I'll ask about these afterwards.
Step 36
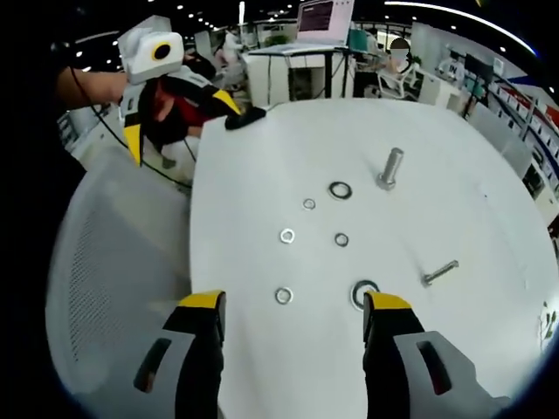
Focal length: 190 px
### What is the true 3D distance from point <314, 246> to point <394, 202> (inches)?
About 5.5 inches, straight-line.

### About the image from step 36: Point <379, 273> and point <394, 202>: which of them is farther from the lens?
Probably point <394, 202>.

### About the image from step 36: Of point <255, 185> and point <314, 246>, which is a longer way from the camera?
Point <255, 185> is farther.

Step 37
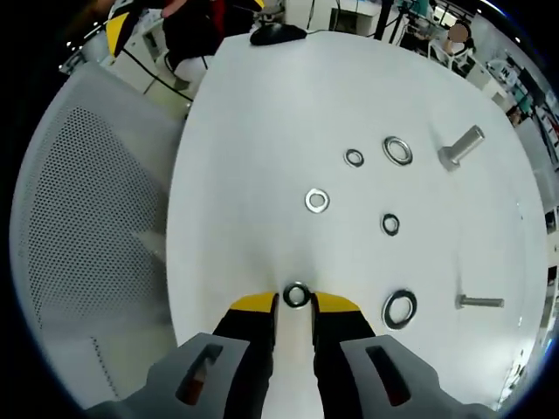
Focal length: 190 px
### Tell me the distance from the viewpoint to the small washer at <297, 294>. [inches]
4.7 inches.

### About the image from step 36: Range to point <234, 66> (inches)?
It's roughly 72.4 inches from the lens.

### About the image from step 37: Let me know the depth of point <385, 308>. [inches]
I'd say 4.5 inches.

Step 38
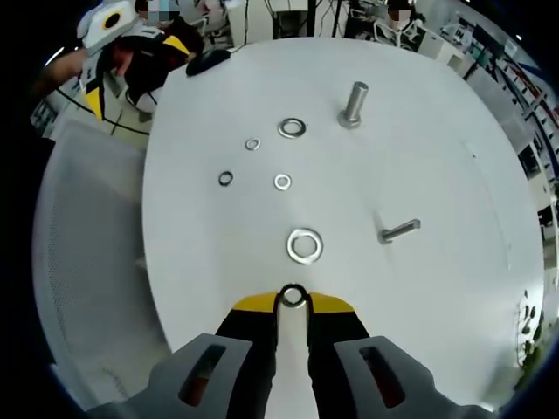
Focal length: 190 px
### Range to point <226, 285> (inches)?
About 6.5 inches from the camera.

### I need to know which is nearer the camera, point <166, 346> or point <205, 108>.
Point <166, 346> is nearer the lens.

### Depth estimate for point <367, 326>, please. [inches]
About 5.9 inches.

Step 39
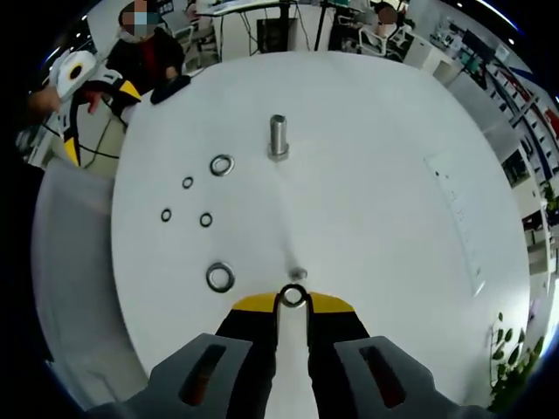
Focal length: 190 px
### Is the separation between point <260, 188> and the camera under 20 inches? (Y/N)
Y

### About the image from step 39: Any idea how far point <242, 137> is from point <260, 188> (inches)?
Around 3.7 inches, point to point.

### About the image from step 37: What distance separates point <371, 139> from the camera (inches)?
Around 6.2 inches.

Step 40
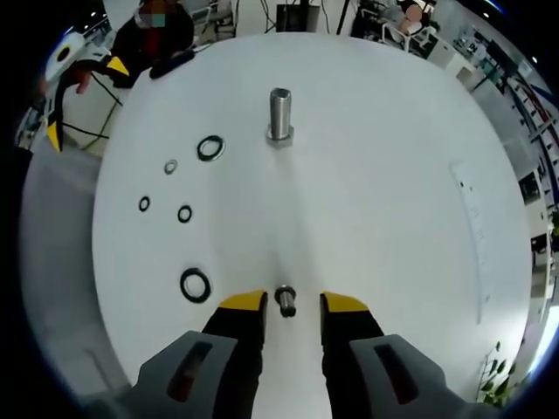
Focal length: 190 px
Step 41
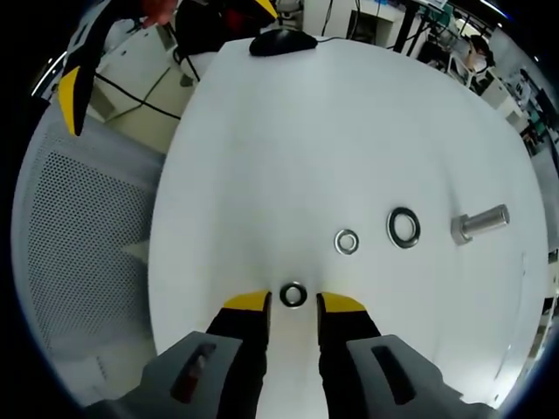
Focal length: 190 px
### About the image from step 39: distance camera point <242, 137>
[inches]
The depth is 10.3 inches.

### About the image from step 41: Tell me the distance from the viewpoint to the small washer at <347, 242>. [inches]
5.1 inches from the camera.

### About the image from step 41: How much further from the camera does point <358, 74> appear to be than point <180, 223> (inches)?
Point <358, 74> sits 2.0 inches further back.

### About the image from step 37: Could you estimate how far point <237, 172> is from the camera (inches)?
Approximately 5.8 inches.

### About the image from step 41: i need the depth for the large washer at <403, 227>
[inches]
It's 5.2 inches away.

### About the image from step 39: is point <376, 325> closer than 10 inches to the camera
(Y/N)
Y

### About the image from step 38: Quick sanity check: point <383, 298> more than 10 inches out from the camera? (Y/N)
N

